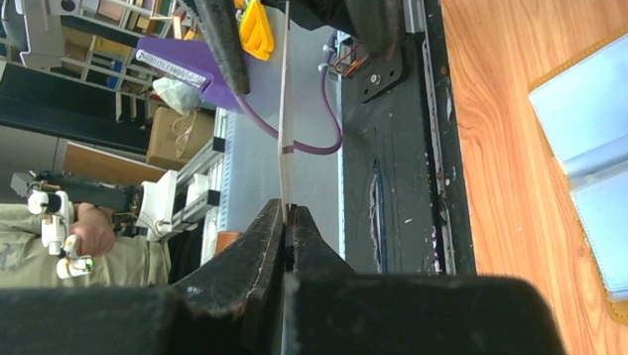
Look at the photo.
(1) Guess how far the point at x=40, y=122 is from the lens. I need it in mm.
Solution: 4287 mm
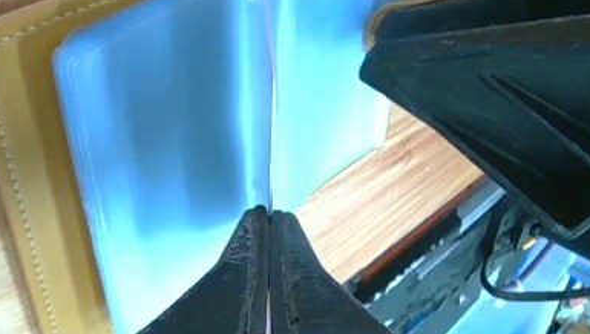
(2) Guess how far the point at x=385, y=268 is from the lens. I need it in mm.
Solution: 378 mm
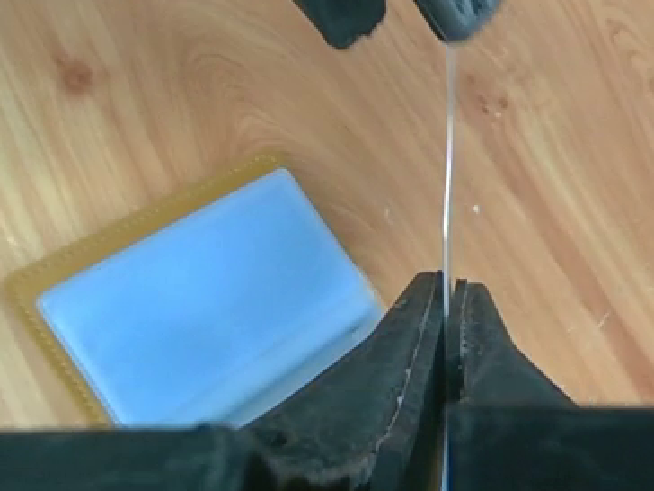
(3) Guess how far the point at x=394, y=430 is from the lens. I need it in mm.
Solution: 79 mm
